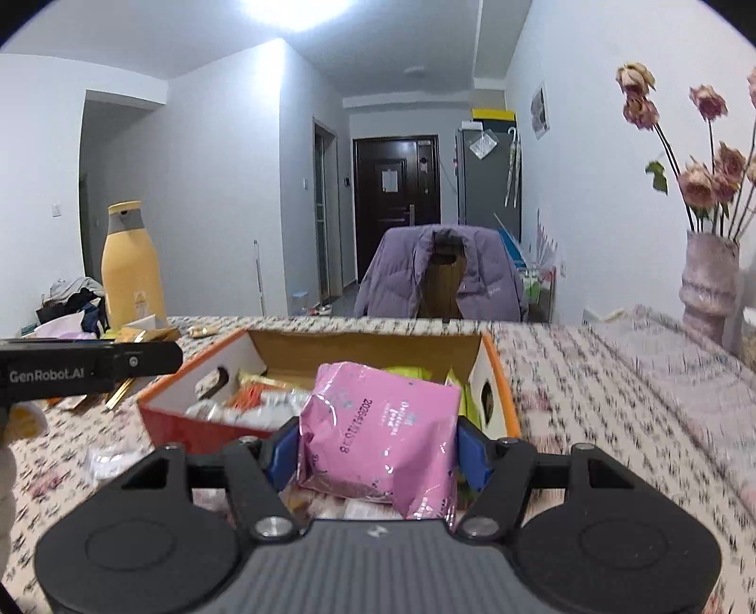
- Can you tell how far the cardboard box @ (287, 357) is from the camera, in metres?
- It's about 0.478 m away.
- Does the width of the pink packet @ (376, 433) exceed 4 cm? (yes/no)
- yes
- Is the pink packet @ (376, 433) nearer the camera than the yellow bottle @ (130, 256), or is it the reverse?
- That's the pink packet.
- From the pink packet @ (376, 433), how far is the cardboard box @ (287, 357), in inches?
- ~14.7 in
